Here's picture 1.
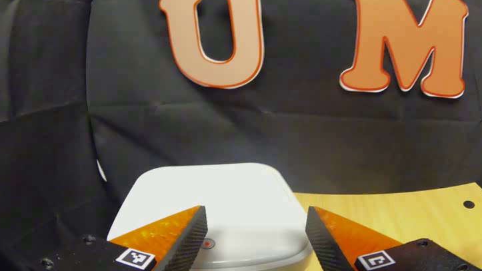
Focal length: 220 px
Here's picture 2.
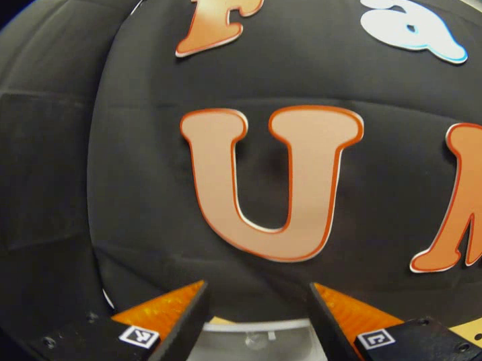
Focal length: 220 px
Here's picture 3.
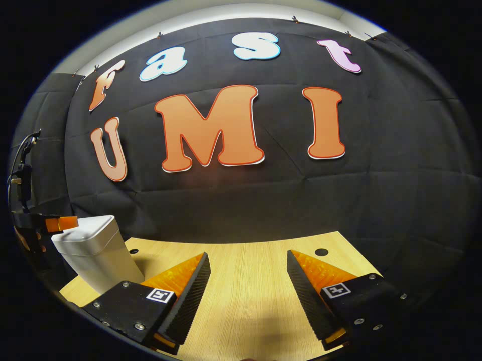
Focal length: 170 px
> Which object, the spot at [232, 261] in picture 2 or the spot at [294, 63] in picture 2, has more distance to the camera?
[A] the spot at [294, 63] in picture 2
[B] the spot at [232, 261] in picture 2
[B] the spot at [232, 261] in picture 2
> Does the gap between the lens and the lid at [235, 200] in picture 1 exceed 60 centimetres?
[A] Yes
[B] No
[B] No
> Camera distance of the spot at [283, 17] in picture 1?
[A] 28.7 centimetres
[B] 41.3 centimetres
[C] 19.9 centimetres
[B] 41.3 centimetres
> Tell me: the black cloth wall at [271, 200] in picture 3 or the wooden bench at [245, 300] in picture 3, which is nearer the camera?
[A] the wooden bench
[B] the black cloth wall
[A] the wooden bench
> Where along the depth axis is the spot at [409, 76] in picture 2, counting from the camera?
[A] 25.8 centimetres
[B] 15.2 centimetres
[A] 25.8 centimetres
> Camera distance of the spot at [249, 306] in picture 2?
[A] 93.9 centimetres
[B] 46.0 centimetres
[B] 46.0 centimetres
